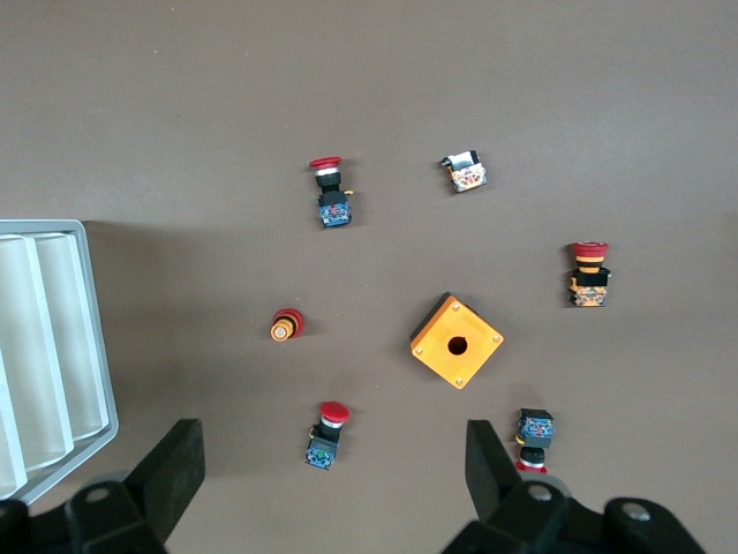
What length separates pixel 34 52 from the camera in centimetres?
52.4

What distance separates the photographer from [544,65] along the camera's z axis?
0.51 m

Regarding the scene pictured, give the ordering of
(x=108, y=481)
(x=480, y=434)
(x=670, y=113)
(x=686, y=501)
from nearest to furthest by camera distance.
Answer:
(x=108, y=481) → (x=480, y=434) → (x=670, y=113) → (x=686, y=501)

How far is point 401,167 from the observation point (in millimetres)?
529

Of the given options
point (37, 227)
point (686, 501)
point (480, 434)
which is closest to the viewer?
point (480, 434)

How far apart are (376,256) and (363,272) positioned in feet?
0.08

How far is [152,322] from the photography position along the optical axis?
56.8 centimetres

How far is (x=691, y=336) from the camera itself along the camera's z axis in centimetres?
54.9

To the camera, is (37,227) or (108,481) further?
(37,227)

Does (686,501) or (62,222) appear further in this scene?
(686,501)

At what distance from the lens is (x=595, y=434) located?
572 millimetres

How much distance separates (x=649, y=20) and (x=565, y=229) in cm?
24.6

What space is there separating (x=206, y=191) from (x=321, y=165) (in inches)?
5.83

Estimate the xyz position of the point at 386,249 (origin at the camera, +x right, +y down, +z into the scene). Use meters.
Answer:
(0.018, -0.039, 0.545)

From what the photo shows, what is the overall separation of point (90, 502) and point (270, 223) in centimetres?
46.4

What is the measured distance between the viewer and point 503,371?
1.848ft

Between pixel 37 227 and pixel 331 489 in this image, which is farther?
pixel 331 489

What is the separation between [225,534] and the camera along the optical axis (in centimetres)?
61.2

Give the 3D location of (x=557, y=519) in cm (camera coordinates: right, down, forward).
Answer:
(4.1, 5.2, 9.7)

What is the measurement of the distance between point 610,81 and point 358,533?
65.0 cm

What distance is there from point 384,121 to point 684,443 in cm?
55.6

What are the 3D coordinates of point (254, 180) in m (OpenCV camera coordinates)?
(-0.142, -0.122, 0.537)

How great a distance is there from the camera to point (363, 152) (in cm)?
52.8
